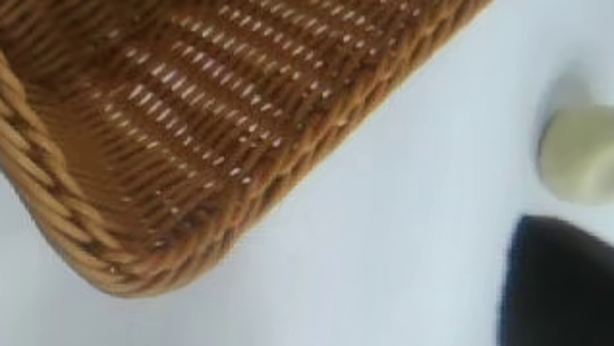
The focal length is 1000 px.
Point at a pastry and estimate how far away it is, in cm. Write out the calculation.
Position in the image: (595, 153)
Edge pixels: (597, 105), (597, 203)
Span in pixels = 203 − 105 = 98 px
Real span ≈ 5.3 cm
Depth = focal length × real span / span in pixels = 1000 × 5.3 / 98 = 54.1 cm
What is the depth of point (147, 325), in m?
0.41
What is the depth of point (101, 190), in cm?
30.5
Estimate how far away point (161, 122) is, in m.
0.34
